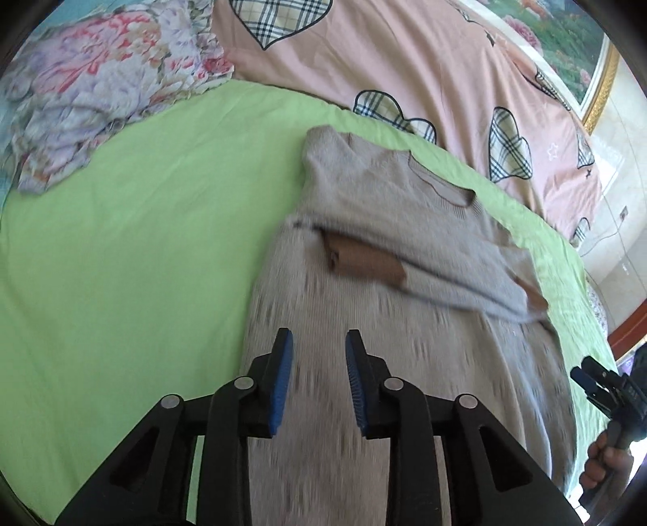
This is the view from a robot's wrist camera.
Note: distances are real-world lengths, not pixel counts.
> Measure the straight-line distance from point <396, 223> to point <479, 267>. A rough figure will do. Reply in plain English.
The real-world distance between point <396, 223> and point <479, 267> is approximately 0.11m.
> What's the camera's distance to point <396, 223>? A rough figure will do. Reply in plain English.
The distance between the lens and point <396, 223> is 0.24m.
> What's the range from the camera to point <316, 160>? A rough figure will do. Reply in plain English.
From the viewpoint of this photo, point <316, 160> is 0.25m away.
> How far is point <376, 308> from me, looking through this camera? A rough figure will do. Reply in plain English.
Measured from the camera, point <376, 308> is 0.19m away.
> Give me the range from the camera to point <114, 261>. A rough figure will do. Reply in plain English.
The z-distance from the camera to point <114, 261> is 0.14m.
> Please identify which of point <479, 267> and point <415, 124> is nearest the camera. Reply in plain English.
Of point <479, 267> and point <415, 124>, the lower depth value goes to point <479, 267>.
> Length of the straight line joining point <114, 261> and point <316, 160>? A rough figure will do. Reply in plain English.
In the real scene, point <114, 261> and point <316, 160> are separated by 0.22m, point to point.
